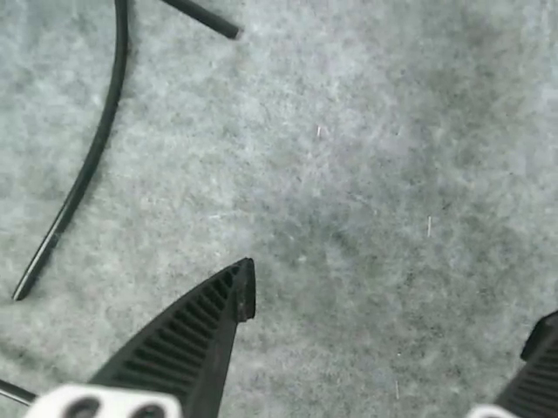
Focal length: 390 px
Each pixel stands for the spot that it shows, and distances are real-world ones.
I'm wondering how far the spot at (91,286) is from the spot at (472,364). 138 millimeters
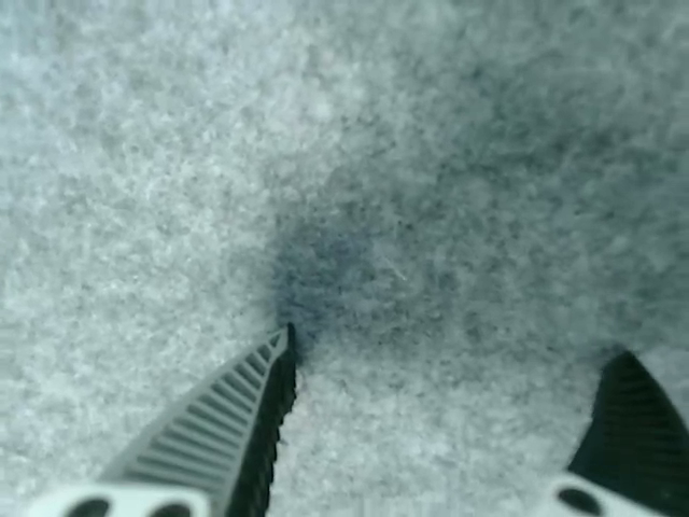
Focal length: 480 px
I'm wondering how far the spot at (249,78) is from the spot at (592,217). 83 millimeters
